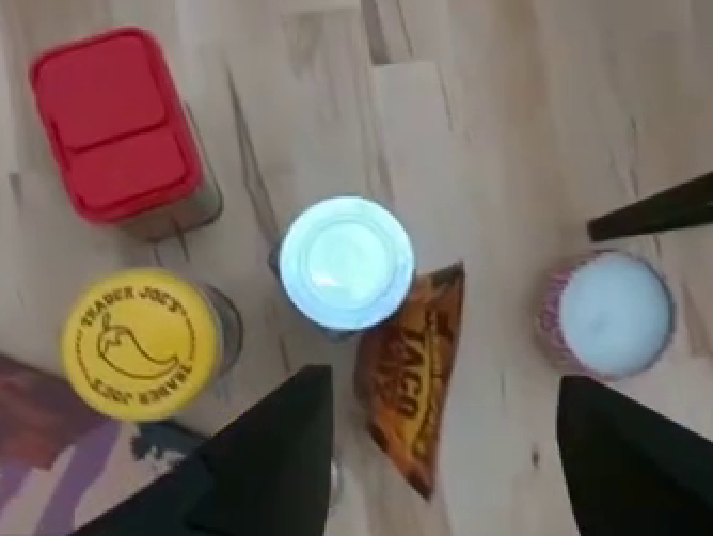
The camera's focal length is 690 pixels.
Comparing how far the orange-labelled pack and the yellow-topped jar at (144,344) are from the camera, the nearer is the yellow-topped jar.
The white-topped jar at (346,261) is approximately 2 in in width.
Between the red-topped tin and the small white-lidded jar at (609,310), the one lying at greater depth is the small white-lidded jar.
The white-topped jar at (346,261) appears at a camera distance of 9 in.
